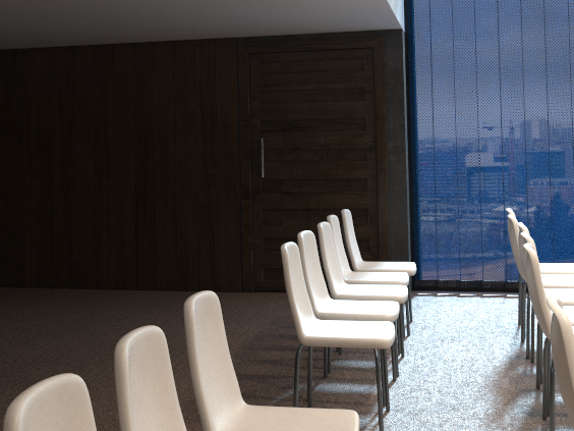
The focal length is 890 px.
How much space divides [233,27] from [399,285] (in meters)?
3.04

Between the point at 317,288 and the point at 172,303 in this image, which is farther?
the point at 172,303

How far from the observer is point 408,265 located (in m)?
7.00

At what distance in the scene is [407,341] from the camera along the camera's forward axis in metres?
6.50

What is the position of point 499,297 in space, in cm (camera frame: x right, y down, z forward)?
(190, 72, 830)

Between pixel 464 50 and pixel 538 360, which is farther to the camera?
pixel 464 50

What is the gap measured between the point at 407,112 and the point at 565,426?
14.7 feet

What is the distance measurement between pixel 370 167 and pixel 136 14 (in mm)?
2722

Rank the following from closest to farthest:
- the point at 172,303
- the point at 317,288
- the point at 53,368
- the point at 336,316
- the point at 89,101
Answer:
1. the point at 336,316
2. the point at 317,288
3. the point at 53,368
4. the point at 172,303
5. the point at 89,101

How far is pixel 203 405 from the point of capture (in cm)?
288

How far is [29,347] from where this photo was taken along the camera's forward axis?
6.39 metres

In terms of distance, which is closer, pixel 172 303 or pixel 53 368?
pixel 53 368

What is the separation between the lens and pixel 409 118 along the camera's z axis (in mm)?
8589

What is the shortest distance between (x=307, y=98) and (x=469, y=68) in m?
1.53

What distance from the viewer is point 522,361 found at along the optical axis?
233 inches

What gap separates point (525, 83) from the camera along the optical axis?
324 inches

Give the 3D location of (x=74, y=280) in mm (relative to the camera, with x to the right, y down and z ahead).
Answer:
(-2143, 654, 9023)

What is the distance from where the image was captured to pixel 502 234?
8.43 meters

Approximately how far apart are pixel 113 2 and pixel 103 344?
2462mm

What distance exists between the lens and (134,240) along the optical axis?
886 cm

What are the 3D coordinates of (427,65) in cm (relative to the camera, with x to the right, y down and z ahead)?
(133, -142, 843)

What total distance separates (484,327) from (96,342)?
2.90 meters

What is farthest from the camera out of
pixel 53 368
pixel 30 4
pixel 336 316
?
pixel 30 4
